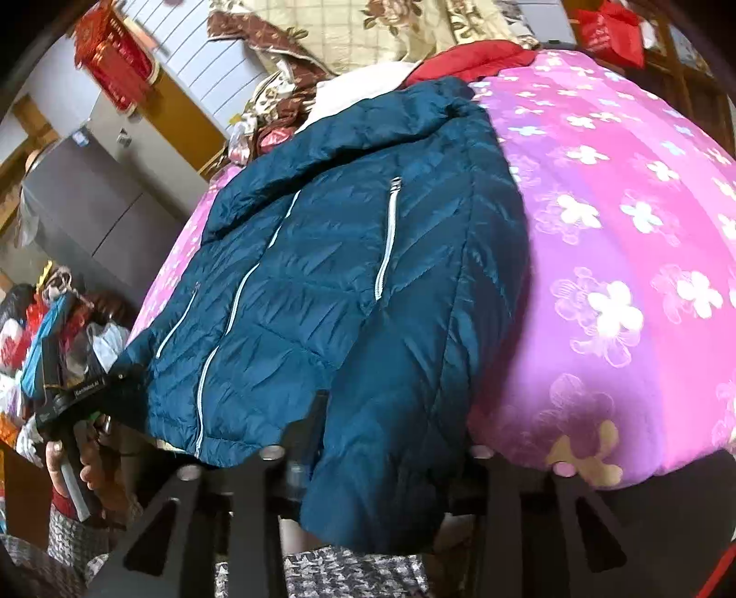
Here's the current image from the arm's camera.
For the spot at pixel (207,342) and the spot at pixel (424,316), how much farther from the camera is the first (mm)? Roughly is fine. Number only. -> 143
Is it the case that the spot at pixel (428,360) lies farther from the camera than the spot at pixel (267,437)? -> no
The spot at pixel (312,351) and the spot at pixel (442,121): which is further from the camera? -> spot at pixel (442,121)
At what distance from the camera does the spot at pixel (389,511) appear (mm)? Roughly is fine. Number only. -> 65
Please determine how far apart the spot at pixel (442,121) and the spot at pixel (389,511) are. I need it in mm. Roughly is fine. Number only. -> 370
